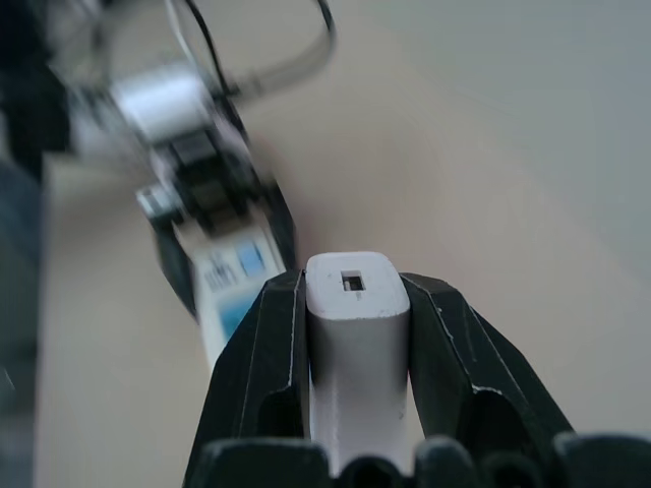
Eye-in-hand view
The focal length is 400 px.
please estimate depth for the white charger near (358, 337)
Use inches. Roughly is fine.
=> The depth is 3 in.
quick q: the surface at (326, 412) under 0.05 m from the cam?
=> No
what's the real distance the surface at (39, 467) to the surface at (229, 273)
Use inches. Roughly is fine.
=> About 6 in apart.
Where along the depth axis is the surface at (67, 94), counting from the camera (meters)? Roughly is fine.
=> Depth: 0.28 m.
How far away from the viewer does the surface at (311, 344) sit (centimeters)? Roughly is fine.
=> The depth is 8 cm.
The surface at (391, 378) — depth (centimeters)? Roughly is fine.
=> Roughly 9 cm.
